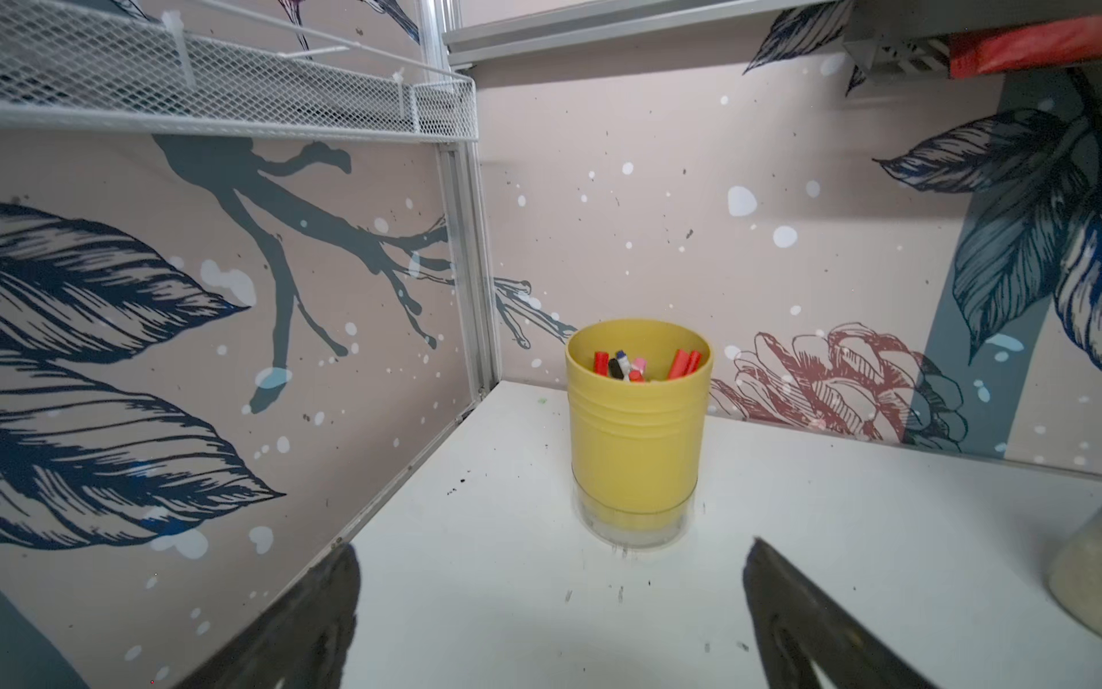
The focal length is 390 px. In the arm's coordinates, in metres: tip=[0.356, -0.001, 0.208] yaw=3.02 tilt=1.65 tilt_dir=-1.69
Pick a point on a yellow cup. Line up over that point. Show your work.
Yellow cup: at (637, 424)
Where the gripper would land: below the image
Error right in the image ≈ 0.061 m
Error up in the image ≈ 0.162 m
Image right, in the arm's axes = (cos(yaw), sin(yaw)) = (cos(3.02), sin(3.02)) = (-0.993, 0.121)
Image up, in the arm's axes = (-sin(yaw), cos(yaw)) = (-0.121, -0.993)
Move = error right × image right + error up × image up = 0.061 × (-0.993, 0.121) + 0.162 × (-0.121, -0.993) = (-0.080, -0.153) m
New position = tip + move = (0.356, -0.001) + (-0.080, -0.153) = (0.276, -0.154) m
Distance to move = √((-0.080)² + (-0.153)²) = 0.173 m
Lined up before the move (within 0.02 m)? 0.173 ≥ 0.02, so no
